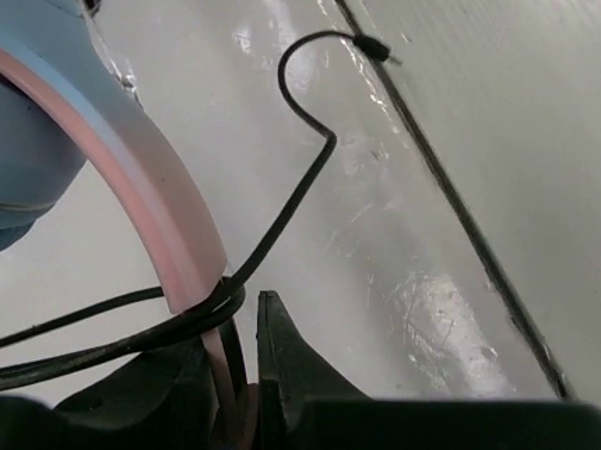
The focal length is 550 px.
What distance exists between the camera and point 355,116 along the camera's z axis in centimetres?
30.8

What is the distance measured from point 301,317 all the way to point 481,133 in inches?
6.15

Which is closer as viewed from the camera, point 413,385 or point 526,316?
point 526,316

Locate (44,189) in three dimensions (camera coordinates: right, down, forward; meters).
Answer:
(-0.048, -0.007, 0.100)

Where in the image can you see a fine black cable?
(299, 190)

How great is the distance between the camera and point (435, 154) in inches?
11.84

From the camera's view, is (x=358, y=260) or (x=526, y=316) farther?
(x=358, y=260)

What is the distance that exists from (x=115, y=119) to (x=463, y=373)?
0.28 meters

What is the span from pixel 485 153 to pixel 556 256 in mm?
64

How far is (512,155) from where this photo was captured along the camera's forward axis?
0.936ft

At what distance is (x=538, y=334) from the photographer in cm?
30.2

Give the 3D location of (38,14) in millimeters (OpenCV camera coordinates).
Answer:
(-44, -35, 89)

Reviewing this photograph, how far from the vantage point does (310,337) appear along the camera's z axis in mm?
356

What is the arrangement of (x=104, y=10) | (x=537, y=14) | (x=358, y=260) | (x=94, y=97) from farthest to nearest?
(x=104, y=10) > (x=358, y=260) > (x=537, y=14) > (x=94, y=97)

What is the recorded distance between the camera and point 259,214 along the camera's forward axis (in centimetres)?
34.8

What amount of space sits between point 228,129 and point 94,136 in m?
0.26

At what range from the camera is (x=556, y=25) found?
26.4cm

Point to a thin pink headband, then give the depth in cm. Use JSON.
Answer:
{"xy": [169, 224], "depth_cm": 9.3}

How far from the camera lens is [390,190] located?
1.017 ft
